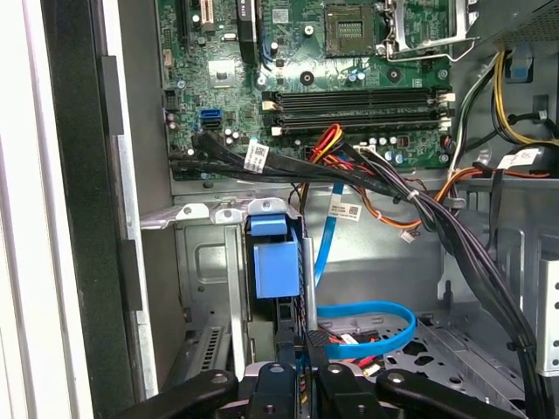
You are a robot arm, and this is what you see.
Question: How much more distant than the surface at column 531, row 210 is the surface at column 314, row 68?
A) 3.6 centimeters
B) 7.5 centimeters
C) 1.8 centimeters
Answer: B)

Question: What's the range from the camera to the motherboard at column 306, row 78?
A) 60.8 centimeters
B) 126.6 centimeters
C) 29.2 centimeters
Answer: C)

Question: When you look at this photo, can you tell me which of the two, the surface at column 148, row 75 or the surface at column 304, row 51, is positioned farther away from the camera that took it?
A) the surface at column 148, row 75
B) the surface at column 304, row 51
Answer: B)

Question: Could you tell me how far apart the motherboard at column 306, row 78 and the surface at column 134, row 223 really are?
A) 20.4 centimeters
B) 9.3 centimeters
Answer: A)

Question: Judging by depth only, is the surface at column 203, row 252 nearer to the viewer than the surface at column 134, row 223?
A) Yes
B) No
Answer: B)

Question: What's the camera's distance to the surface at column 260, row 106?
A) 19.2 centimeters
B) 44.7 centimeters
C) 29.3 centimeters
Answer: C)

